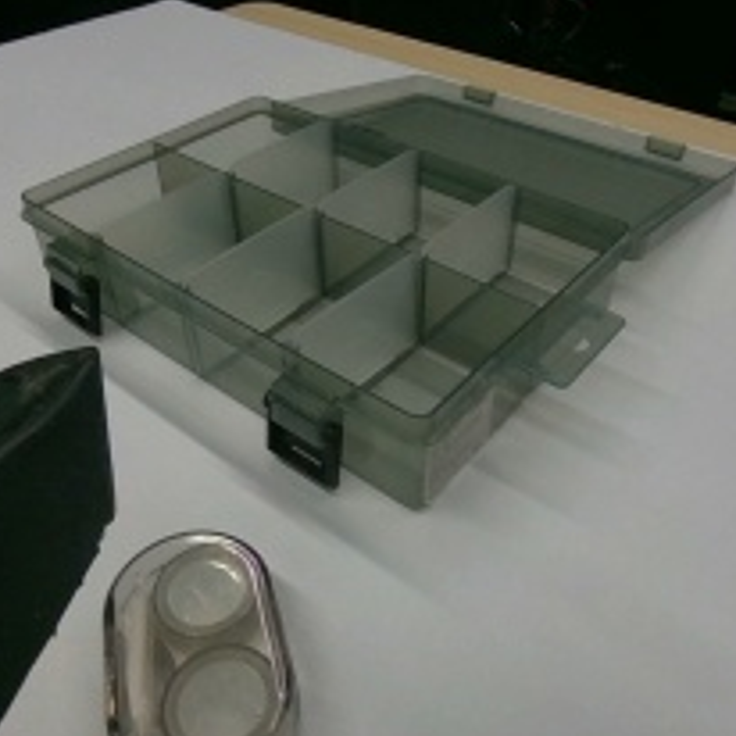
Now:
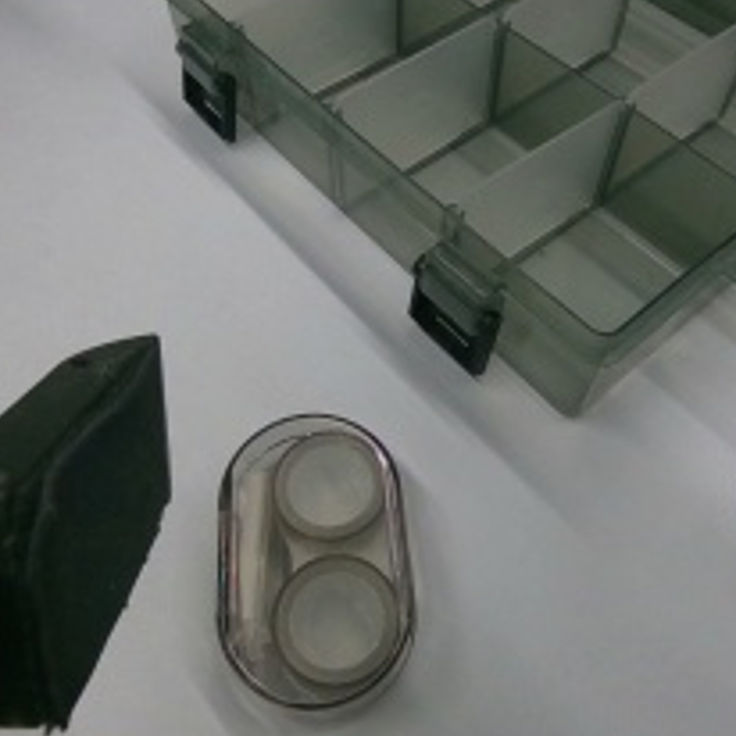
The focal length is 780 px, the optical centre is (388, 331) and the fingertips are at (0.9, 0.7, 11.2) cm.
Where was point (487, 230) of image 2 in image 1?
[321, 359]
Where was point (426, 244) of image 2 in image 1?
[271, 380]
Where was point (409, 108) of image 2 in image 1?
[250, 284]
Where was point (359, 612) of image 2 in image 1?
[240, 693]
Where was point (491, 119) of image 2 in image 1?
[323, 292]
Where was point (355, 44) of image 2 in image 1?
[202, 246]
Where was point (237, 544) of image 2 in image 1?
[123, 657]
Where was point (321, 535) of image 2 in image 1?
[201, 633]
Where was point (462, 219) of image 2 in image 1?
[298, 352]
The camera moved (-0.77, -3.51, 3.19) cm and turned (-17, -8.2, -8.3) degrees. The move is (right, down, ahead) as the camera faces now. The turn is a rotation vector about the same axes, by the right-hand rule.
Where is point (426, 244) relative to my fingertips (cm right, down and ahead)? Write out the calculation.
Match in image 1: (271, 380)
Lens distortion: small
Without the rotation = (271, 380) rotated by (17, 8.2, 8.3) degrees = (393, 137)
Parallax in y = 137 - 244 = -107 px
Pixels from centre = 137 - 331 = -194 px
Depth = (focal length * move down - pixels from centre * move ahead) / parallax = (780 * (-3.51) - (-194) * 3.19) / (-107) = (-2737.8 - (-618.86)) / (-107) = -2118.94 / (-107) = 19.8 cm
Right of the camera = (x - centre x) * depth / focal length = (426 - 388) * 19.8 / 780 = 1.0 cm
Down from the camera = (y - centre y) * depth / focal length = (244 - 331) * 19.8 / 780 = -2.2 cm
Offset = (right, down, depth) - fingertips = (1.0, -2.2, 19.8) - (0.9, 0.7, 11.2) = (0.1, -2.9, 8.6) cm
Would the fingertips close on that exact spot? no
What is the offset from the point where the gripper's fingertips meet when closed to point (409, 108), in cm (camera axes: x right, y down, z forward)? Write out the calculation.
Match in image 1: (250, 284)
Lens distortion: small
Without the rotation = (250, 284) rotated by (17, 8.2, 8.3) degrees = (384, 30)
Parallax in y = 30 - 108 = -78 px
Pixels from centre = 30 - 331 = -301 px
Depth = (focal length * move down - pixels from centre * move ahead) / parallax = (780 * (-3.51) - (-301) * 3.19) / (-78) = (-2737.8 - (-960.19)) / (-78) = -1777.61 / (-78) = 22.8 cm
Right of the camera = (x - centre x) * depth / focal length = (409 - 388) * 22.8 / 780 = 0.6 cm
Down from the camera = (y - centre y) * depth / focal length = (108 - 331) * 22.8 / 780 = -6.5 cm
Offset = (right, down, depth) - fingertips = (0.6, -6.5, 22.8) - (0.9, 0.7, 11.2) = (-0.3, -7.2, 11.6) cm
Would the fingertips close on that exact spot? no
